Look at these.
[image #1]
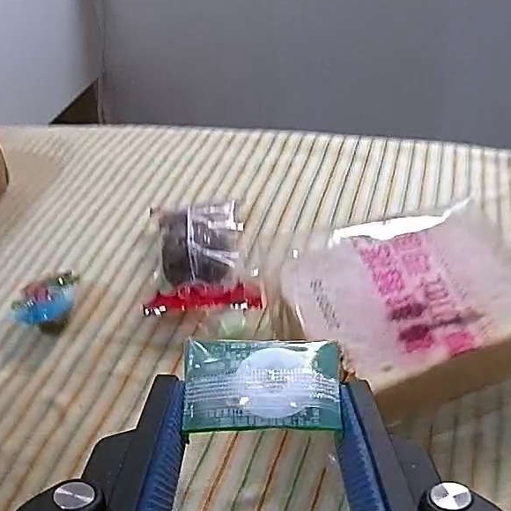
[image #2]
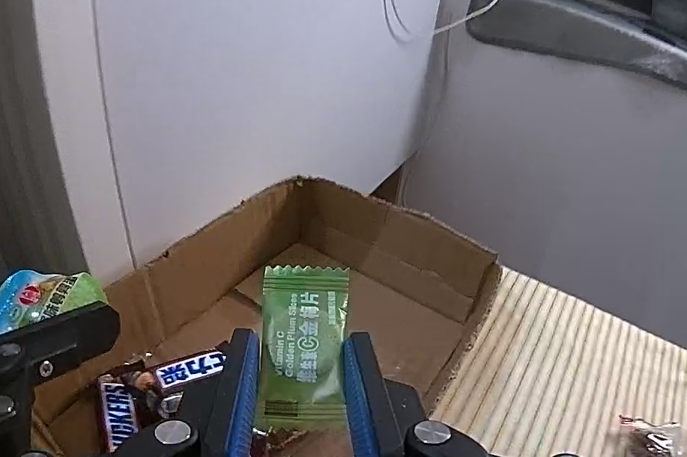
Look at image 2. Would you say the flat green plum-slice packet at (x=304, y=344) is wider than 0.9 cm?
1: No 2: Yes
2

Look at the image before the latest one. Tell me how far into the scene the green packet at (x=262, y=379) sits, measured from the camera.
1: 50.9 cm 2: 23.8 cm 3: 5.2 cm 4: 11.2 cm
4

